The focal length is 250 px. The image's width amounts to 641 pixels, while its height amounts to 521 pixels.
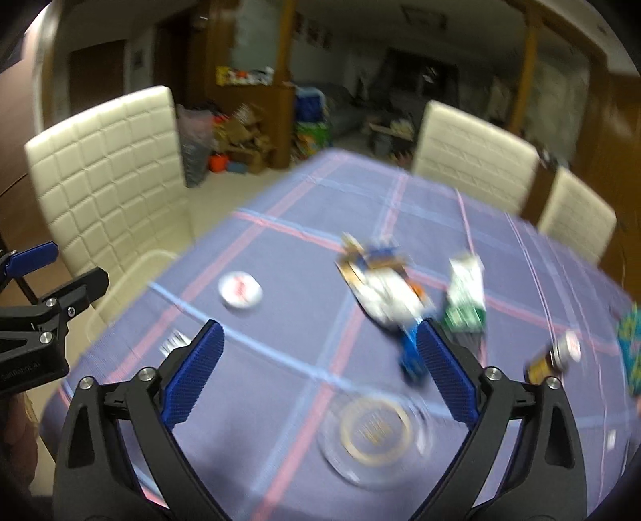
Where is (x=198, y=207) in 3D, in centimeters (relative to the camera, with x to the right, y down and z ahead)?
(-95.4, -38.9, 175.7)

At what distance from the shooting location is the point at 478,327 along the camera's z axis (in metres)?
0.173

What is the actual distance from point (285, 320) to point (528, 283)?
402 millimetres

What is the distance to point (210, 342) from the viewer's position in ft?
0.308

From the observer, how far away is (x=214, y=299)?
0.754 ft

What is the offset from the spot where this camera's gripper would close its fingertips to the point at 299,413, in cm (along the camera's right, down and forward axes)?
(-1.7, 8.3, 3.1)

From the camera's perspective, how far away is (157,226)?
555 mm

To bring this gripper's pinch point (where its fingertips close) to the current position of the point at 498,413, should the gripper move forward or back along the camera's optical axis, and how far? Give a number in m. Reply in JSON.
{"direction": "back", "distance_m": 0.083}

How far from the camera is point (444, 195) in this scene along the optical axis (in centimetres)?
50.6

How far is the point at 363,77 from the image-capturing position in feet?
15.321

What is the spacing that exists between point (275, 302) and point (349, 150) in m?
3.252

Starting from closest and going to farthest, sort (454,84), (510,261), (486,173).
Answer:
(510,261) < (486,173) < (454,84)

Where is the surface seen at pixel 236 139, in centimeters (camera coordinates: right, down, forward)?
(-78.1, -110.3, 205.1)

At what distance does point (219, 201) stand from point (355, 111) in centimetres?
370.5

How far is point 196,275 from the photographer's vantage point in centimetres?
25.0

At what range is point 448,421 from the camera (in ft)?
0.516

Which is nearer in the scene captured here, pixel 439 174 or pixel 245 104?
pixel 439 174

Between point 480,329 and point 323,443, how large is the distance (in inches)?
6.16

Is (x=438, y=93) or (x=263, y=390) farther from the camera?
(x=438, y=93)

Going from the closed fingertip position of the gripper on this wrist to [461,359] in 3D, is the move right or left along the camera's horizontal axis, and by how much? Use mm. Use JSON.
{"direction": "right", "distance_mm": 50}

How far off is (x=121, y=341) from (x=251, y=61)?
286.4cm

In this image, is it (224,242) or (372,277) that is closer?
(372,277)

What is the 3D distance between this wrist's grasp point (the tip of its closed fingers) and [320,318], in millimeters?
105

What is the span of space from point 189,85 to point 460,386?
315.1cm

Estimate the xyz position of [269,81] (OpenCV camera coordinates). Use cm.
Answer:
(-47.3, -165.0, 187.2)

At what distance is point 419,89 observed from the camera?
14.400 ft

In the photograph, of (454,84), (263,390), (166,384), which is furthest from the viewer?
(454,84)
